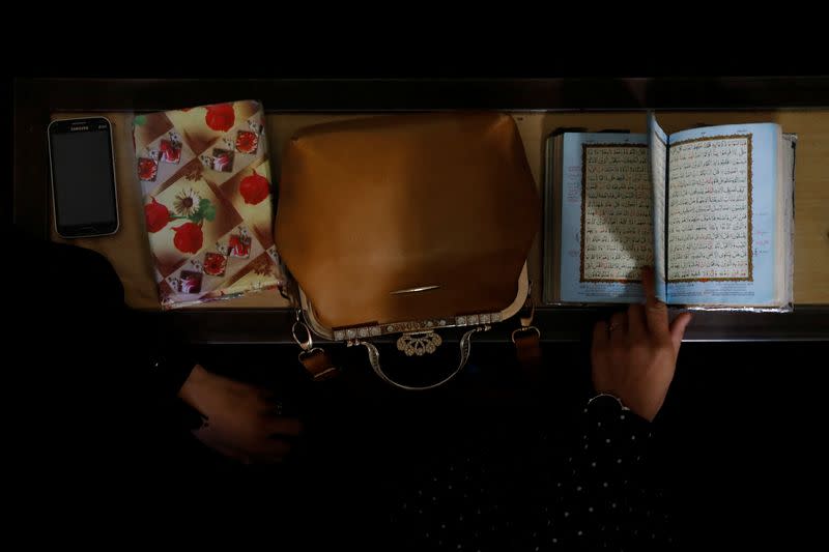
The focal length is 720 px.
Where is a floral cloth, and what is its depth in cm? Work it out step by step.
Pixel: (207, 202)
Endpoints: (199, 107), (218, 297)
Size in the image = sqrt((218 - 199)^2 + (297 - 107)^2) = 191 px
Actual size: about 21.6 cm
Distance from the camera = focal length * actual size / size in the image = 720 * 21.6 / 191 = 81.4 cm
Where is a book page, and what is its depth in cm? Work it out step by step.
Pixel: (658, 200)
Endpoints: (652, 113), (660, 299)
Size in the image = sqrt((660 - 652)^2 + (299 - 113)^2) = 186 px
Actual size: about 20.0 cm
Distance from the camera = focal length * actual size / size in the image = 720 * 20.0 / 186 = 77.4 cm
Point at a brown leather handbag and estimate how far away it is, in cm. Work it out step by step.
Pixel: (405, 231)
Endpoints: (295, 283), (527, 171)
Size in the image = sqrt((527 - 295)^2 + (283 - 171)^2) = 258 px
Actual size: about 27.5 cm
Distance from the camera = focal length * actual size / size in the image = 720 * 27.5 / 258 = 76.7 cm
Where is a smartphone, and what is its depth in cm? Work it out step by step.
Pixel: (83, 177)
Endpoints: (78, 119), (87, 236)
Size in the image = sqrt((87 - 78)^2 + (236 - 119)^2) = 117 px
Actual size: about 13.6 cm
Distance from the camera = focal length * actual size / size in the image = 720 * 13.6 / 117 = 83.7 cm
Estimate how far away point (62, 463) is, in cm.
77.6
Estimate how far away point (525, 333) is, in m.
0.85
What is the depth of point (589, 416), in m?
0.82
